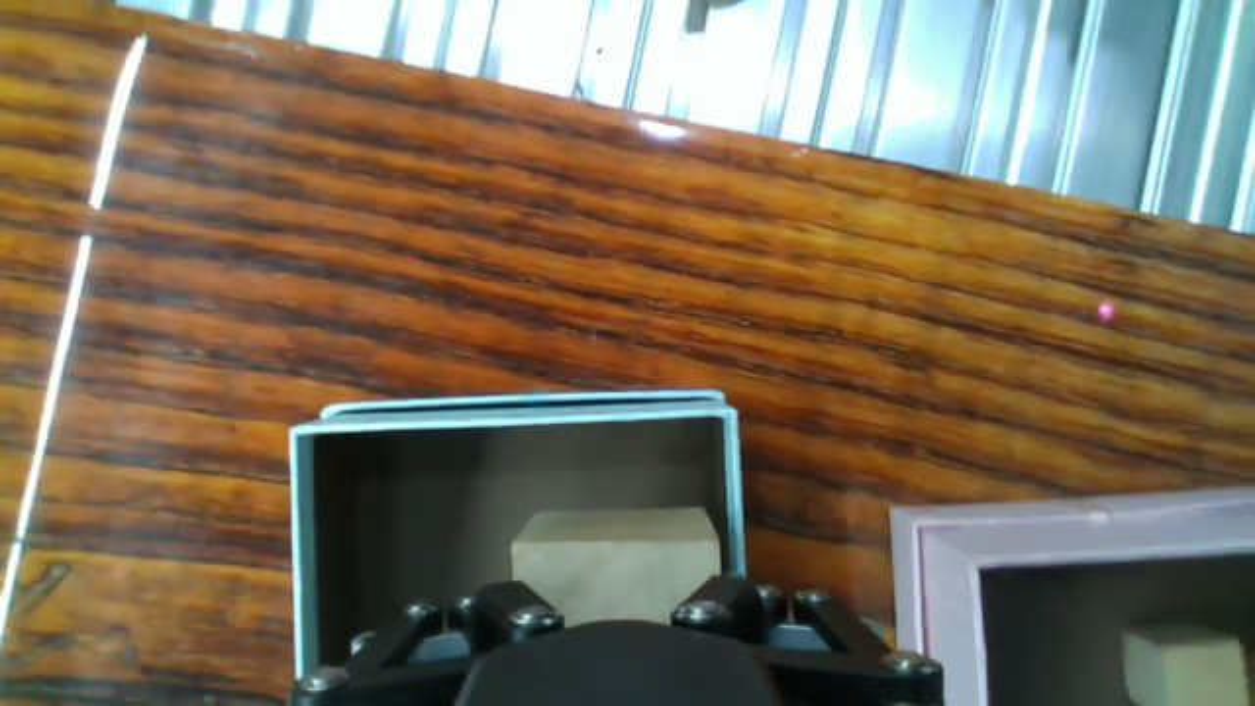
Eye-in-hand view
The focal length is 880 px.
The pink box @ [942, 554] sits 30.7 cm from the camera.
